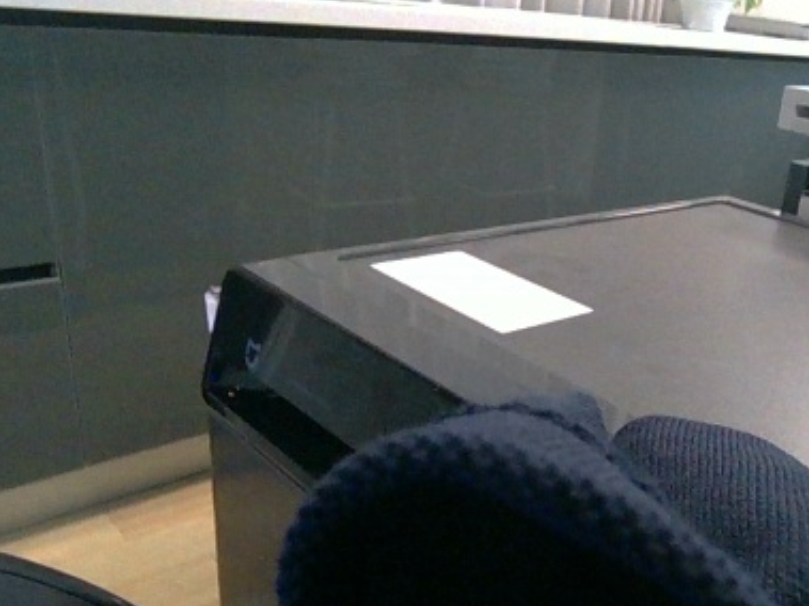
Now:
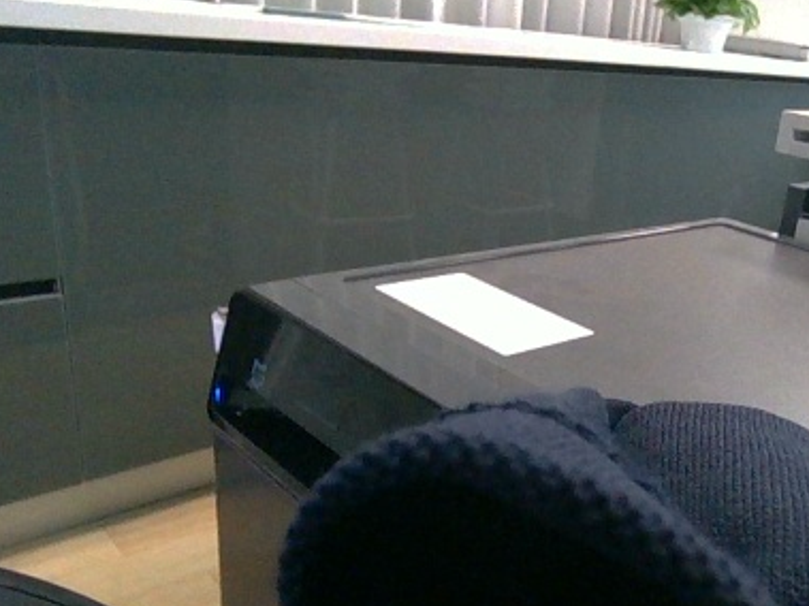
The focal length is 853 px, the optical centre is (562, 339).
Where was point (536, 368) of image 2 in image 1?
[535, 346]
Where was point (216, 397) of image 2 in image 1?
[209, 378]
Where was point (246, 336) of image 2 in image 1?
[241, 315]
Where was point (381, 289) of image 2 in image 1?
[377, 267]
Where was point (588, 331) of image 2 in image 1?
[587, 309]
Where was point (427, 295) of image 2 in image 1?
[425, 274]
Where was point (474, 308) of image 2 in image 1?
[473, 287]
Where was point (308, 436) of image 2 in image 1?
[303, 416]
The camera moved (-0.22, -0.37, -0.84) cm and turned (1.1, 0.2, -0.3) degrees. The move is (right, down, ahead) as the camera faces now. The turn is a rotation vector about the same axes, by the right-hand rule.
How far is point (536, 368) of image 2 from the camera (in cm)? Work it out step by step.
Same point in image 1: (535, 346)
Lens distortion: small
Corrected for the turn = (535, 346) rotated by (-1.1, -0.2, 0.3) degrees = (532, 362)
Shift in y = 362 − 368 = -6 px, too small to triangulate
Depth ≈ 45.9 cm
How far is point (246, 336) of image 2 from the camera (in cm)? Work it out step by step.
Same point in image 1: (241, 315)
Lens distortion: small
Corrected for the turn = (241, 315) rotated by (-1.1, -0.2, 0.3) degrees = (238, 330)
Shift in x = 238 − 246 = -8 px, too small to triangulate
Depth ≈ 49.4 cm
